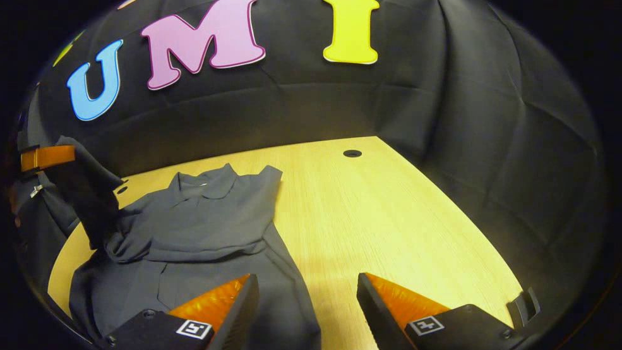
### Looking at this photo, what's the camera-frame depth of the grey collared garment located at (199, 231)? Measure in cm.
29.9 cm.

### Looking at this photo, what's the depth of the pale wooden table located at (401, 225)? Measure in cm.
30.8 cm.

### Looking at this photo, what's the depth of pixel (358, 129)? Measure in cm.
67.2 cm.

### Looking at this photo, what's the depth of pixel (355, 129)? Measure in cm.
67.1 cm.

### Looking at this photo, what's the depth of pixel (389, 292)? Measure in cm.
9.9 cm.

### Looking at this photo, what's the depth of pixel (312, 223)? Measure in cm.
33.4 cm.

